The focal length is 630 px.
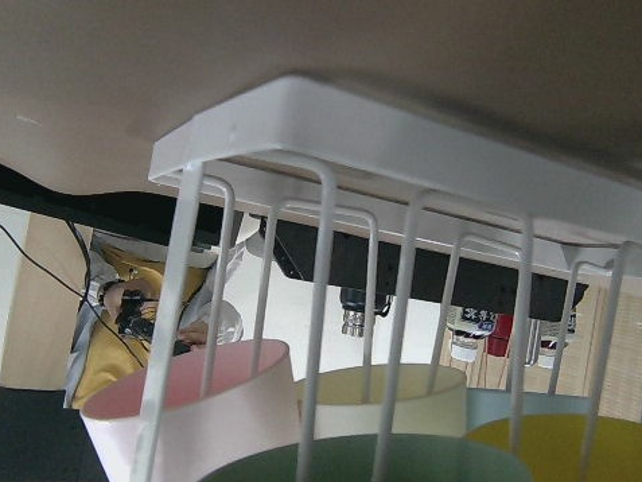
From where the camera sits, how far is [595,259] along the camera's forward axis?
0.325 metres

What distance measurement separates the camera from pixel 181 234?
184 mm

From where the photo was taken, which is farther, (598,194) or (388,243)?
(388,243)

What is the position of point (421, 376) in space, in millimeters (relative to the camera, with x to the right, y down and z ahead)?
(45, 60, 275)

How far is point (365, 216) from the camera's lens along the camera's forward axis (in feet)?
0.851

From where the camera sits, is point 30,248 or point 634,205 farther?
point 30,248

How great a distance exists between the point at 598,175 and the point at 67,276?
99.4 centimetres

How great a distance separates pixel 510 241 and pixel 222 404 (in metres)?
0.176

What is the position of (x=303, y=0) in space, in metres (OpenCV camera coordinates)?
(-0.003, -0.035, 0.092)

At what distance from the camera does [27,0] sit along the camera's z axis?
0.365ft

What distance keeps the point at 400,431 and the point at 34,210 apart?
34.6cm

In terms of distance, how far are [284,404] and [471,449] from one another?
2.94 inches

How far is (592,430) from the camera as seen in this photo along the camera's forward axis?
196mm

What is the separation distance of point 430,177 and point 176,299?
85mm

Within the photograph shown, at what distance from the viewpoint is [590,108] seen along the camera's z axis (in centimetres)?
11.8

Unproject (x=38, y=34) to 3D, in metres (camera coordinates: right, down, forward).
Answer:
(-0.058, -0.042, 0.130)

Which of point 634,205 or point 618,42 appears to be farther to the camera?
point 634,205

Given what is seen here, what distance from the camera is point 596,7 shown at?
0.260 ft

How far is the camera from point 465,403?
257 mm

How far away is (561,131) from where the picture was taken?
136mm

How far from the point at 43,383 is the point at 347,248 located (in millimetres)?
697

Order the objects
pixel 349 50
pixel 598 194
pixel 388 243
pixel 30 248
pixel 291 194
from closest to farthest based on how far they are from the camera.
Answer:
1. pixel 349 50
2. pixel 598 194
3. pixel 291 194
4. pixel 388 243
5. pixel 30 248

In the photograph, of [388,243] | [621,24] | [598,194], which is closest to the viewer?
[621,24]
